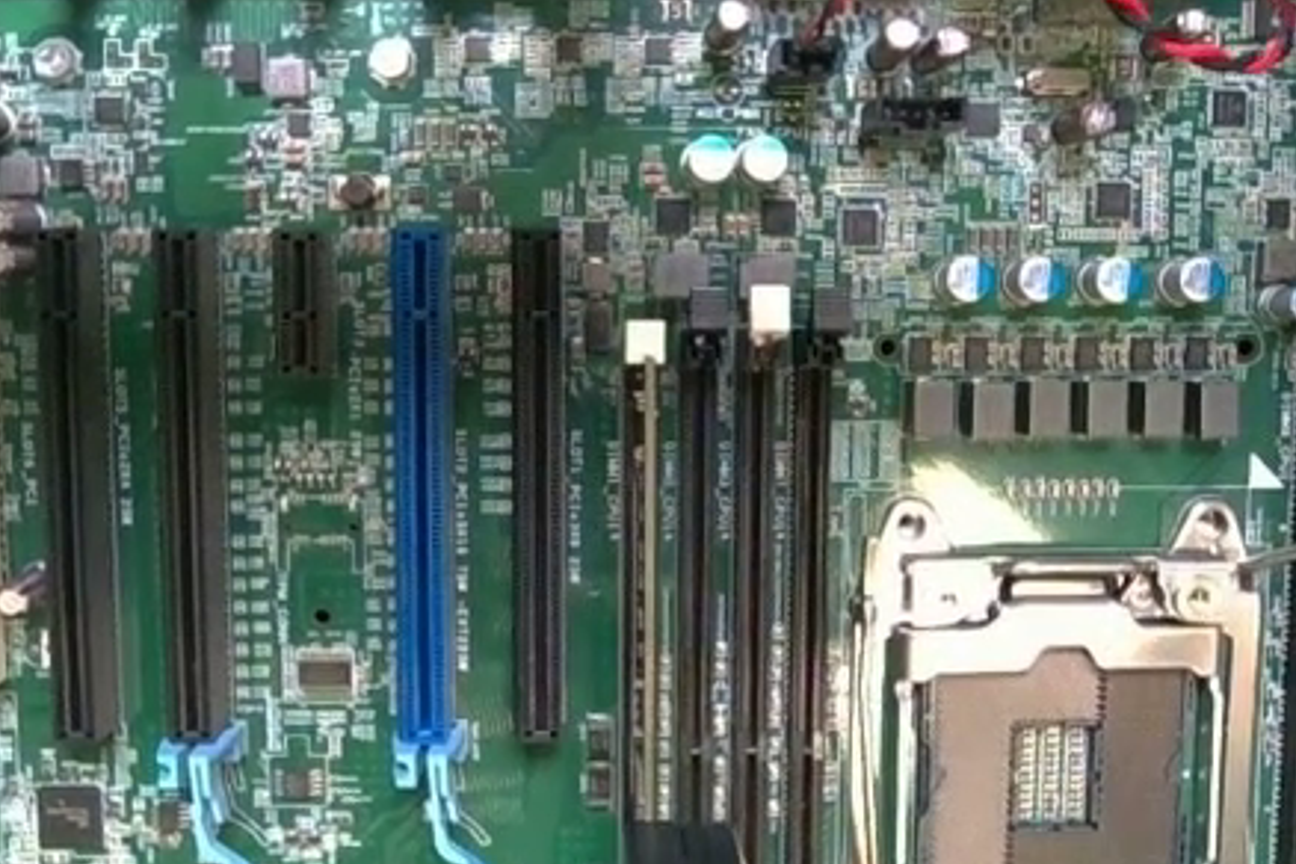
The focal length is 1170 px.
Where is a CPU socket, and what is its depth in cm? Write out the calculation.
Pixel: (1066, 738)
Endpoints: (881, 758), (1254, 762)
Apparent size = sqrt((1254 - 881)**2 + (762 - 758)**2) = 373 px
True size ~ 7.2 cm
Depth = focal length * true size / apparent size = 1170 * 7.2 / 373 = 22.6 cm
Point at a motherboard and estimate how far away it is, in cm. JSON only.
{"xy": [392, 442], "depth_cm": 21.2}
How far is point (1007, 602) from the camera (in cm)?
21.3
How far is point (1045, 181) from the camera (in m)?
0.21
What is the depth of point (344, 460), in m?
0.21
